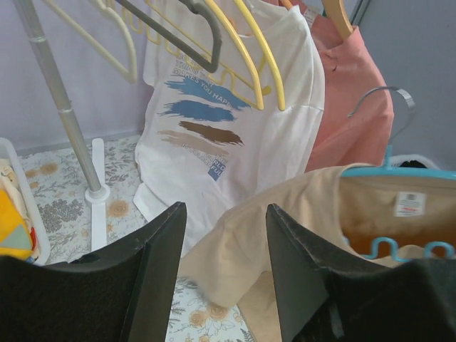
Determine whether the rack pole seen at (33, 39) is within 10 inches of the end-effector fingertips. No.
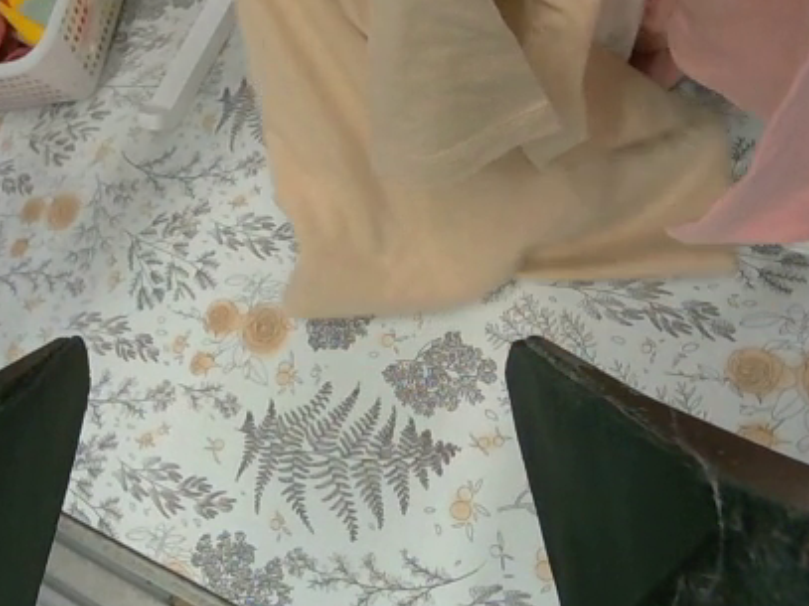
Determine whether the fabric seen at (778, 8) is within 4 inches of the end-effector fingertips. No.
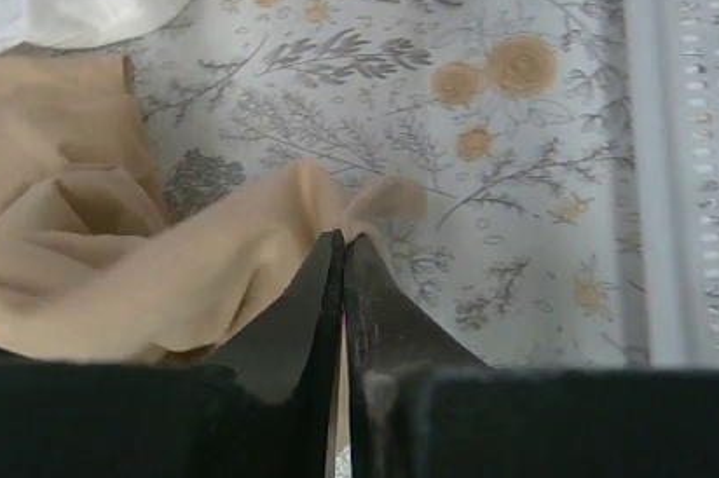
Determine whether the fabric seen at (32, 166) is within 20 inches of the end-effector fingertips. Yes.
